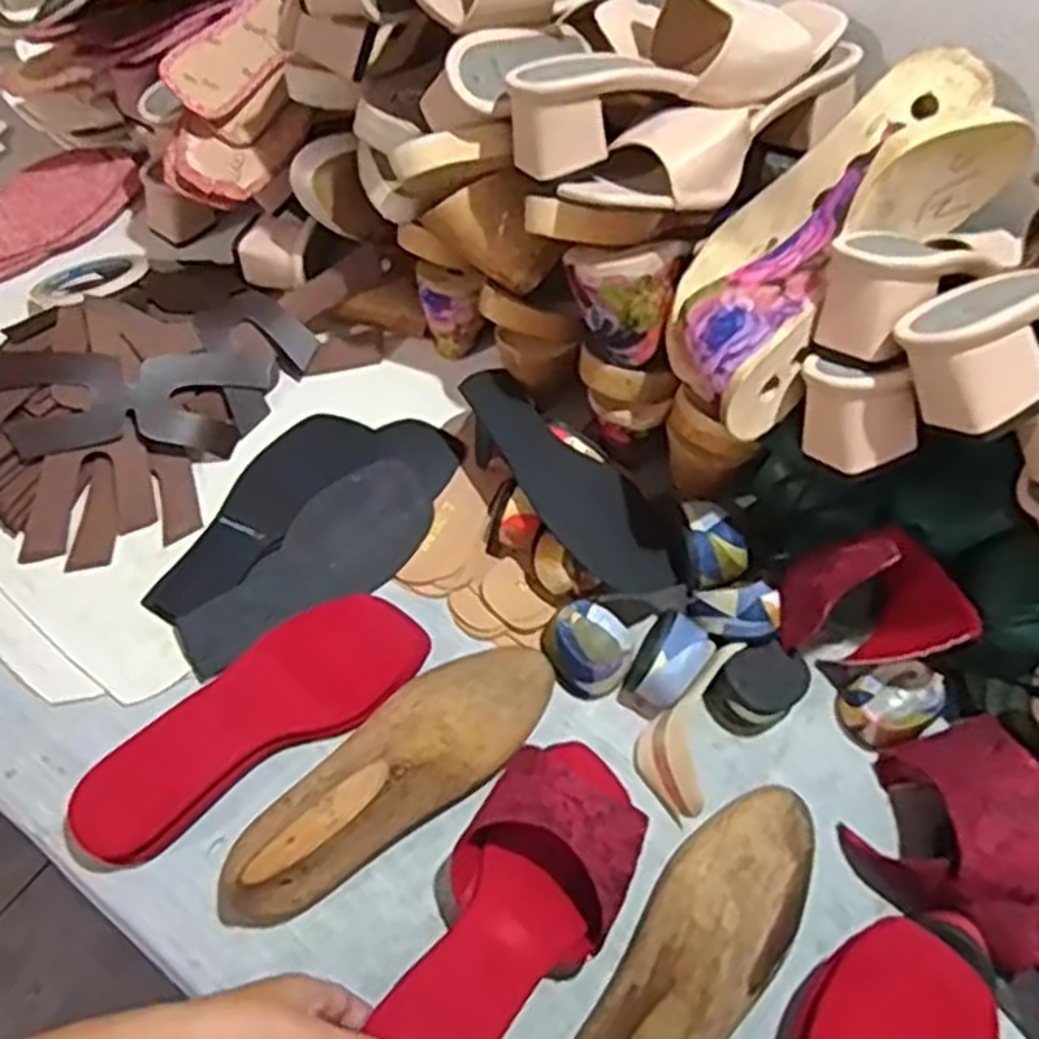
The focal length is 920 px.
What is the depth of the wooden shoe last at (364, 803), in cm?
55.4
